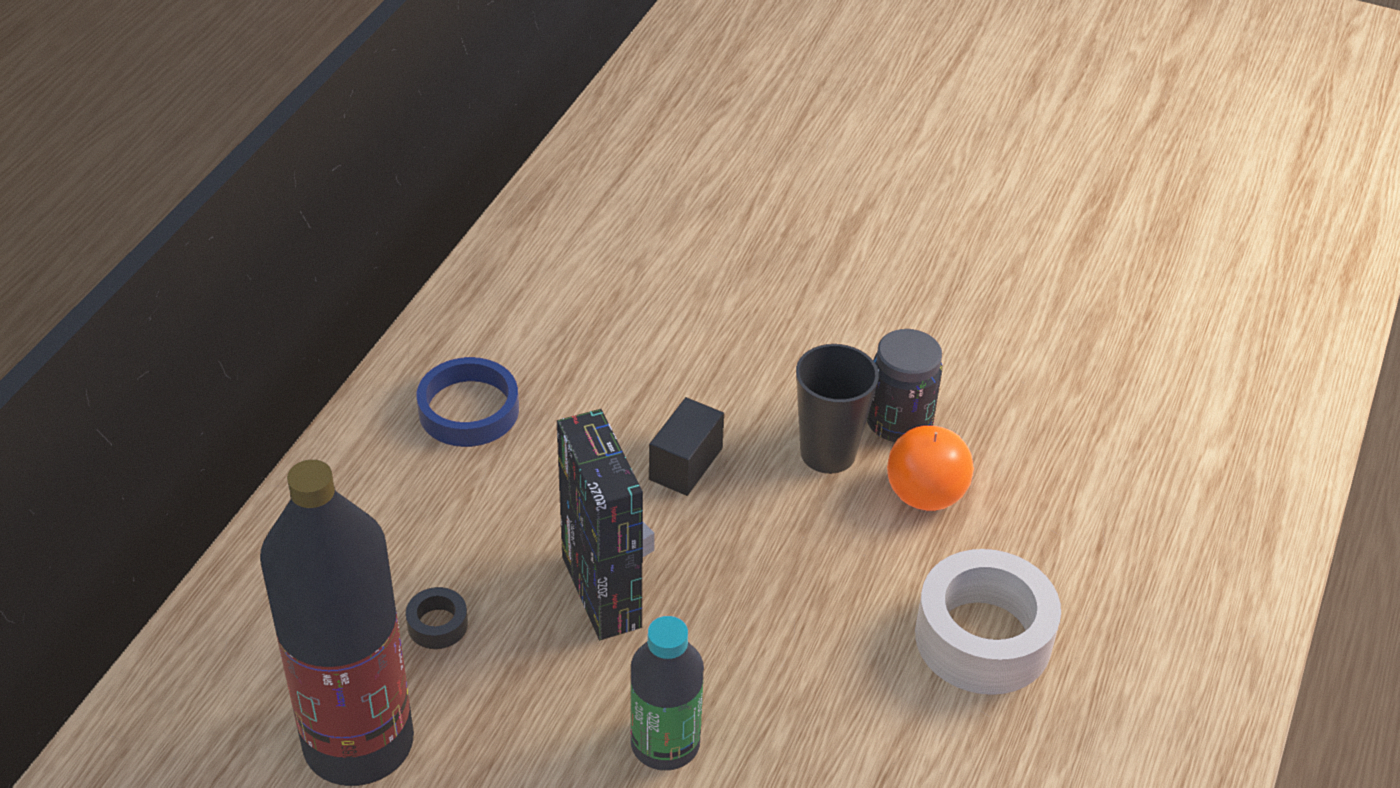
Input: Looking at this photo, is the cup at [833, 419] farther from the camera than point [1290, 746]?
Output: Nope
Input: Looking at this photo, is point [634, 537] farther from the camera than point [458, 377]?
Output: Nope
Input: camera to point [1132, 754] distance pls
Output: 1.48 metres
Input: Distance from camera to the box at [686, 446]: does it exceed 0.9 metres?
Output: Yep
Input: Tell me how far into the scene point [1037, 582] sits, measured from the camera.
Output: 1.54 metres
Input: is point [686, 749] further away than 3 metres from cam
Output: Nope
